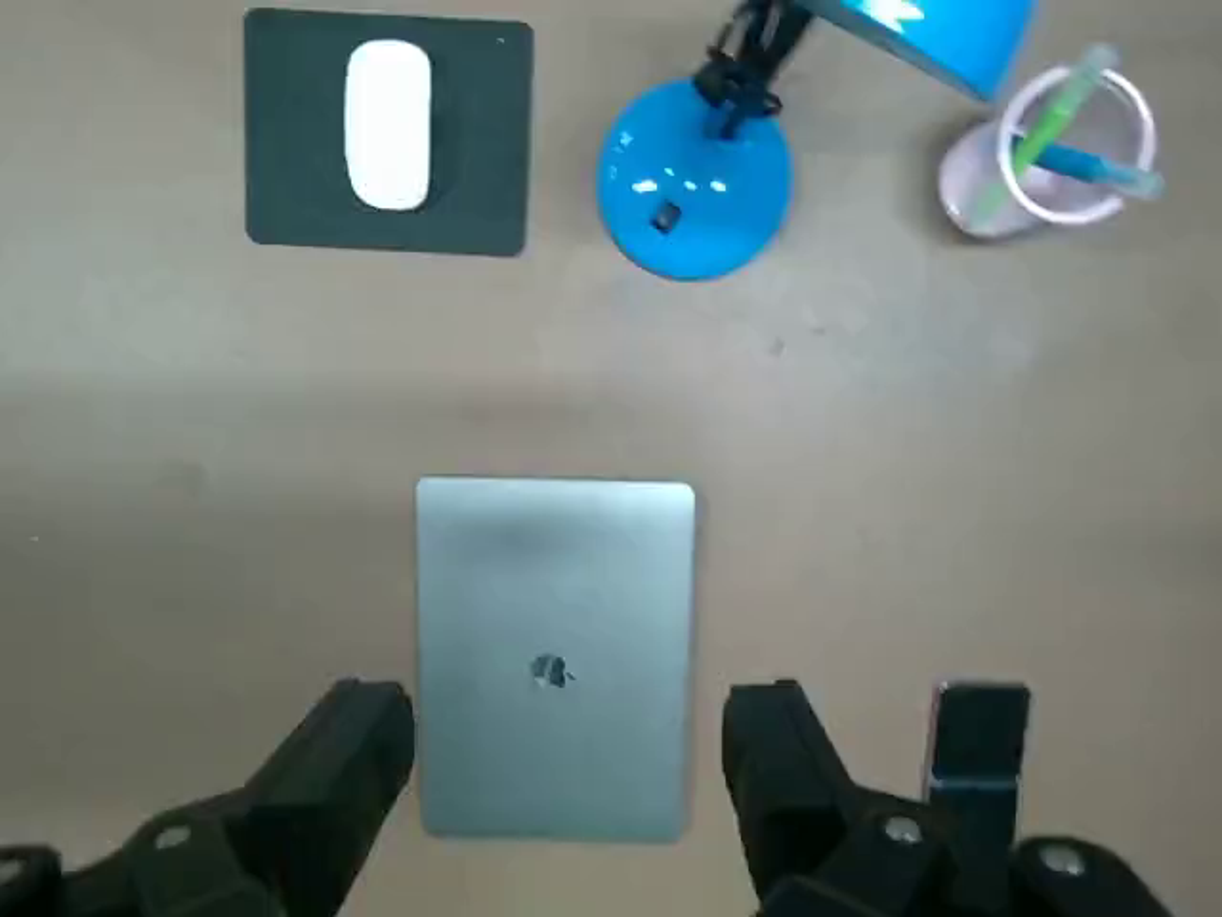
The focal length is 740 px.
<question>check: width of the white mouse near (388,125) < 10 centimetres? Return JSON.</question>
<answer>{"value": true}</answer>
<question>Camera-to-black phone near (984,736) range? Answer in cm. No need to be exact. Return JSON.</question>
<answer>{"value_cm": 59}</answer>
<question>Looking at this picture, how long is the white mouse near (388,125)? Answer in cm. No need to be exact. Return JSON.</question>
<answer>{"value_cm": 11}</answer>
